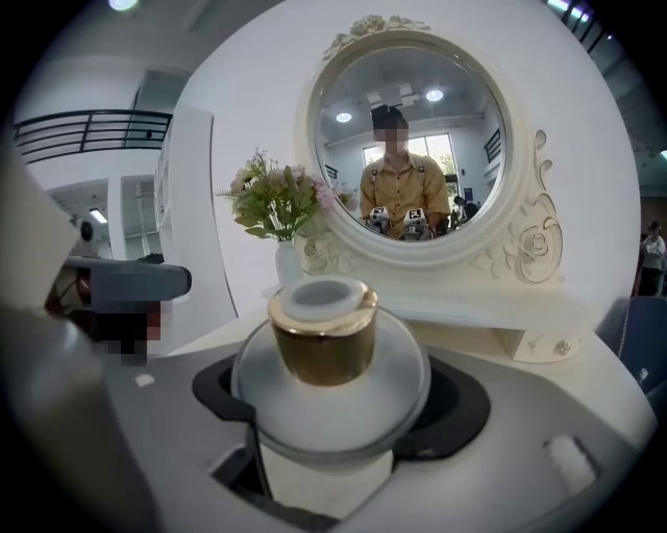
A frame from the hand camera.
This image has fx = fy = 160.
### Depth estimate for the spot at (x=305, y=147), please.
345 mm

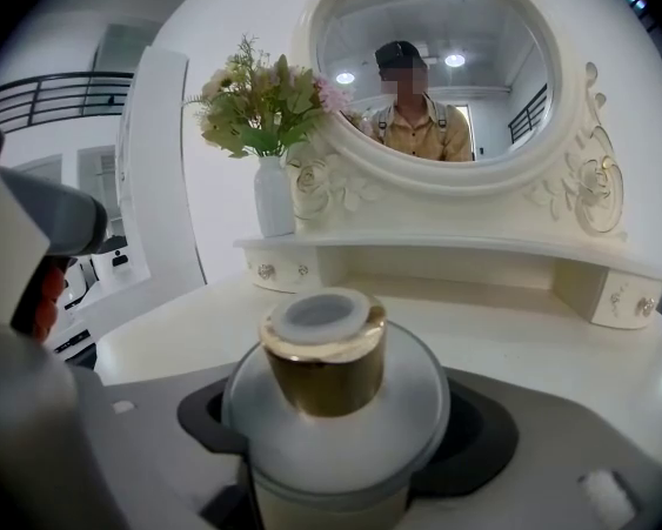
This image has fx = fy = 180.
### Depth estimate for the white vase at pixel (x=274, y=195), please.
257 mm

